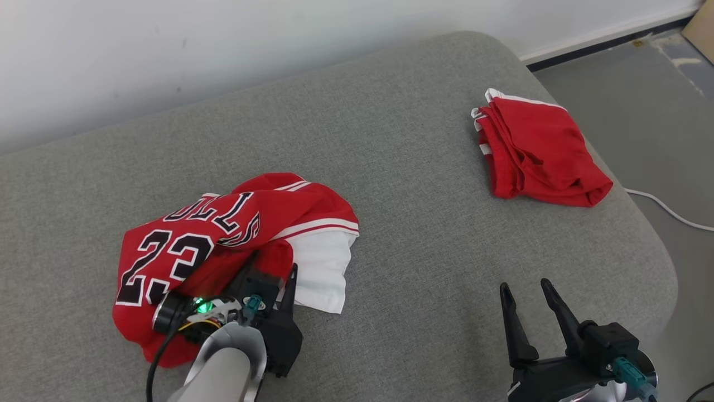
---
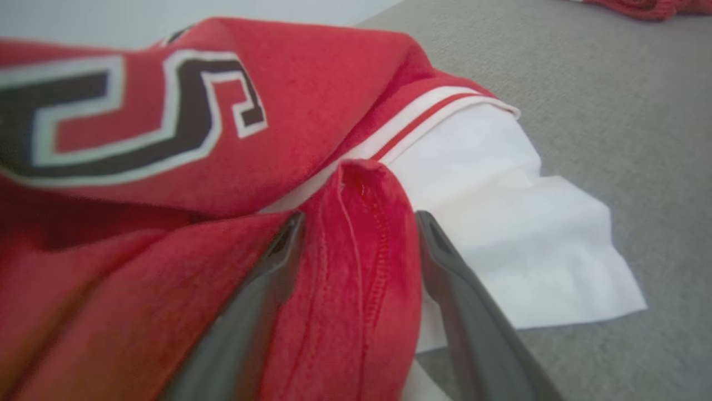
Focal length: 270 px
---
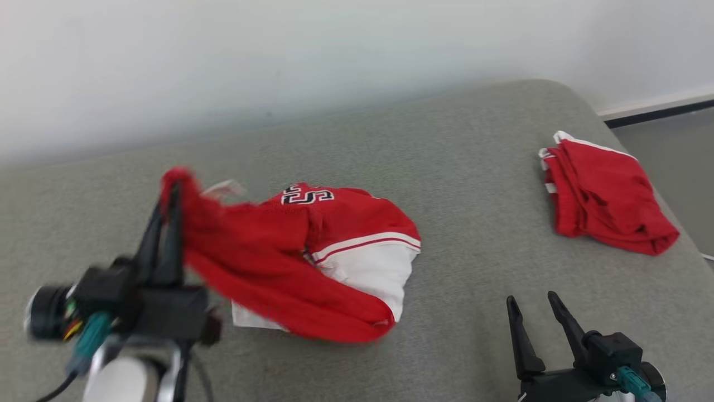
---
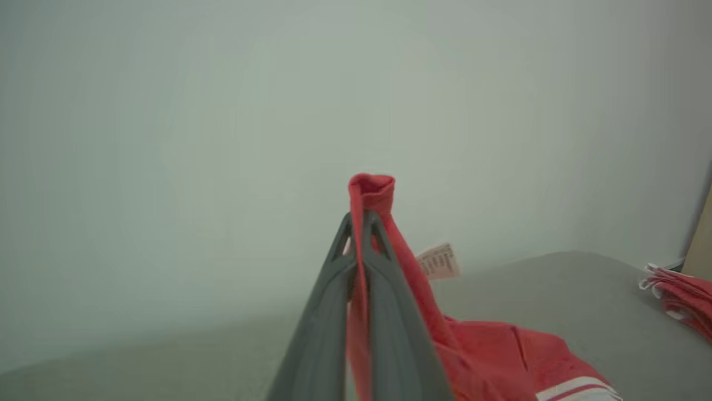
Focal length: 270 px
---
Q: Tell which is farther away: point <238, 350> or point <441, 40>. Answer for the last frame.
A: point <441, 40>
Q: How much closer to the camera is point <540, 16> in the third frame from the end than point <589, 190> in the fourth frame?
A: 50.2 cm
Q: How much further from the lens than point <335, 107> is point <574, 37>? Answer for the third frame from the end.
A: 6.4 cm
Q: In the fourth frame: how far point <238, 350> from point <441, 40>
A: 59.7 cm
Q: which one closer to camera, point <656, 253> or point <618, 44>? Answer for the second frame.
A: point <656, 253>
